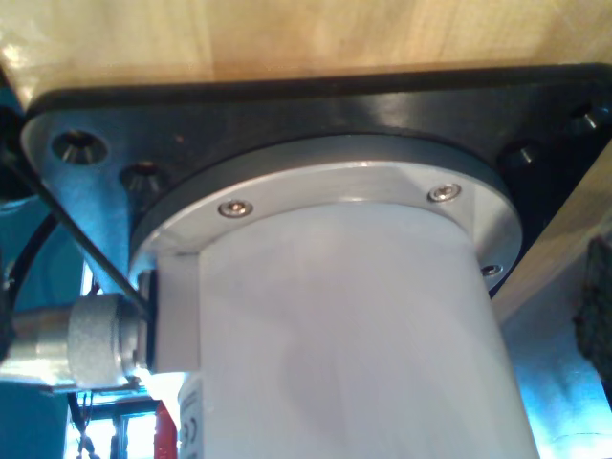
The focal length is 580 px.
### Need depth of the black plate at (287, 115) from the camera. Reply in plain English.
The camera is separated from the black plate at (287, 115) by 5.1 inches.

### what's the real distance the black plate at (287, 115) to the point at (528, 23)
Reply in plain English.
distance from the black plate at (287, 115) to the point at (528, 23) is roughly 2.1 inches

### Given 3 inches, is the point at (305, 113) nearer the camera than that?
no

